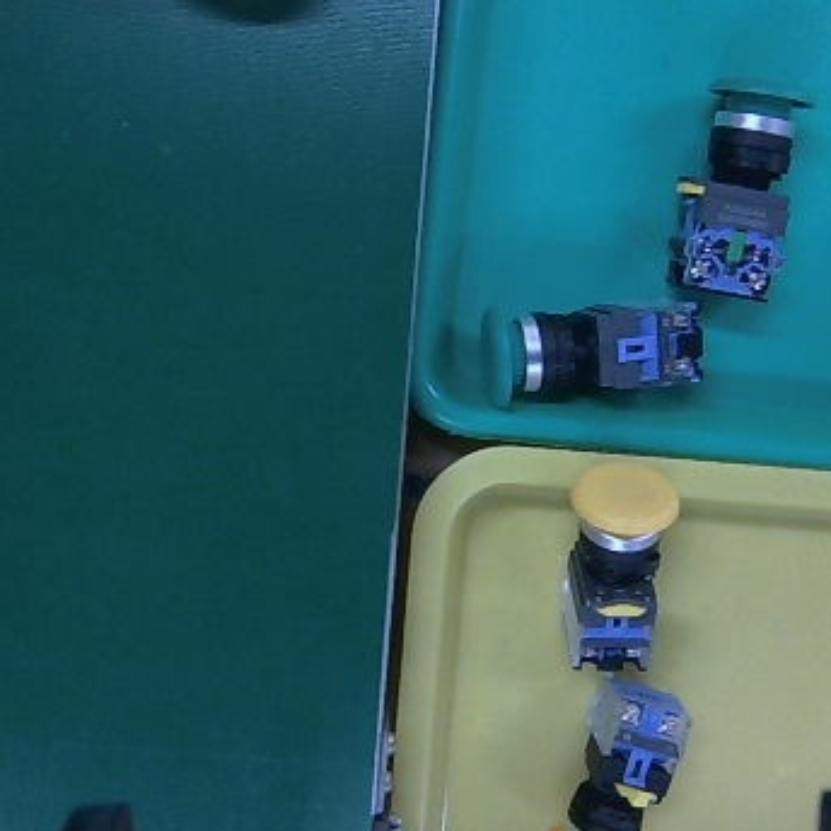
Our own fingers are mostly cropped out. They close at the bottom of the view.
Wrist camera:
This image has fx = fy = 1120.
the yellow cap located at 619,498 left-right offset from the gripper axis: Right: 0.070 metres.
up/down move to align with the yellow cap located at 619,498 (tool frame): Up: 0.003 metres.
